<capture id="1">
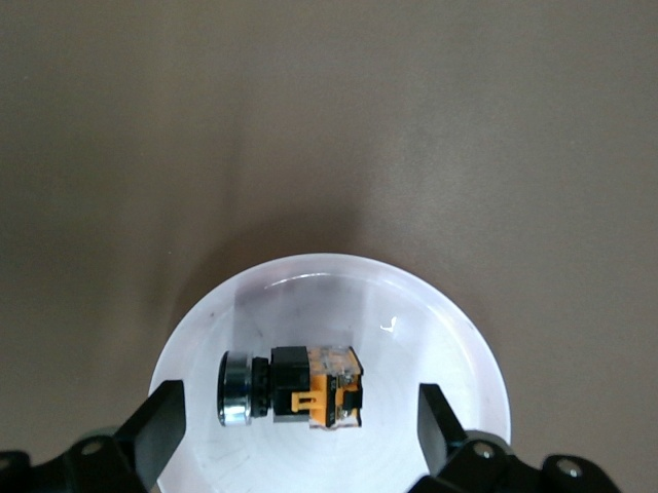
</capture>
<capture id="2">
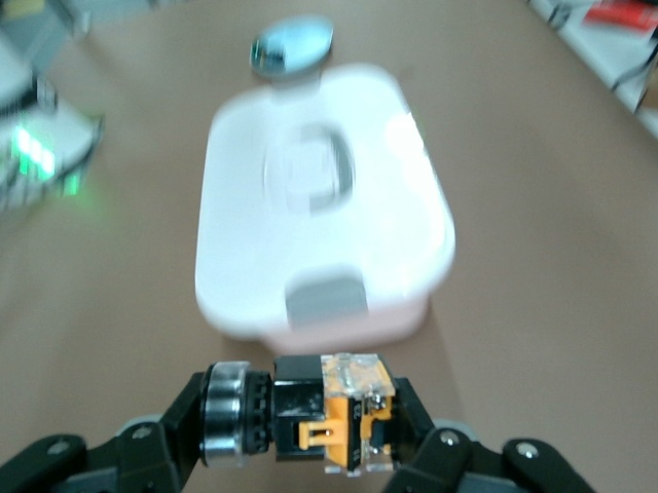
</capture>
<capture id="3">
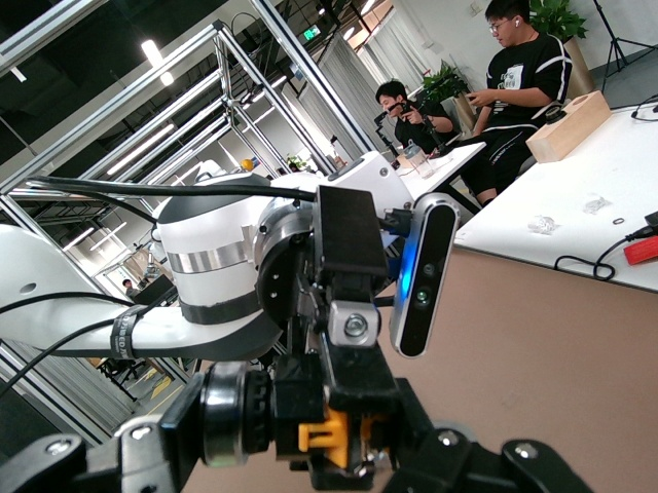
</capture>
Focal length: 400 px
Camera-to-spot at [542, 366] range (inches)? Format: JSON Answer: {"value_in": 26.6}
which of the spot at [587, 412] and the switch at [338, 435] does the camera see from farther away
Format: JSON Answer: {"value": "spot at [587, 412]"}
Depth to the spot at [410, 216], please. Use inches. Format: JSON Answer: {"value_in": 10.5}
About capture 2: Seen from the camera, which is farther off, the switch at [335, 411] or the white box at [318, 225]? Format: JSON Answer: {"value": "white box"}
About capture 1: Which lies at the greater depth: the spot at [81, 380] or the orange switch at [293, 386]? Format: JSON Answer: {"value": "spot at [81, 380]"}
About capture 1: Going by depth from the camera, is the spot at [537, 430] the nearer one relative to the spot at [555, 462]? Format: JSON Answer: {"value": false}
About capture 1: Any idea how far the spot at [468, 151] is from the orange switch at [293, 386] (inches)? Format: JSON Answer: {"value_in": 5.8}
